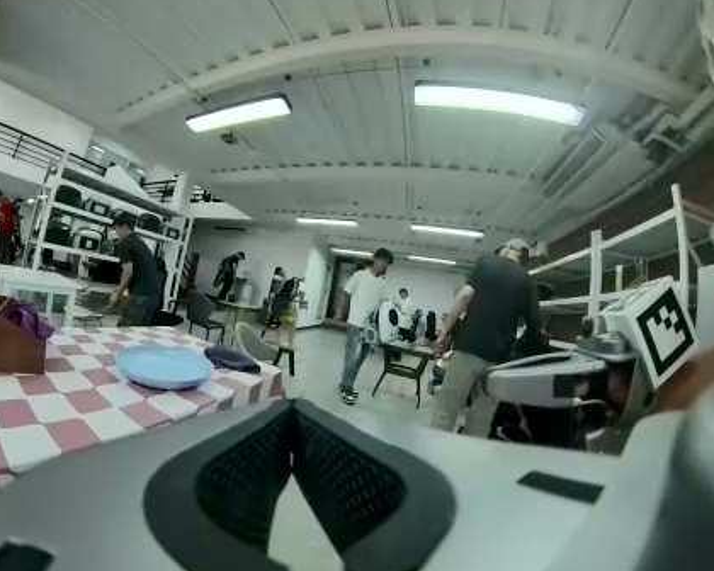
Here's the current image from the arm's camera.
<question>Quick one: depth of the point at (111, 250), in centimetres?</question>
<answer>I'd say 213.0 centimetres.</answer>
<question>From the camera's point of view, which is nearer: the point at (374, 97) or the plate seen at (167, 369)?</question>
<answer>The plate seen at (167, 369) is closest.</answer>
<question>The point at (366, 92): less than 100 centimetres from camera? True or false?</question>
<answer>false</answer>
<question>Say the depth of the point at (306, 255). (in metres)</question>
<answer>Close to 5.247 metres.</answer>
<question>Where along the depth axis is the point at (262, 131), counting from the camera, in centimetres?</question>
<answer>Its depth is about 268.0 centimetres.</answer>
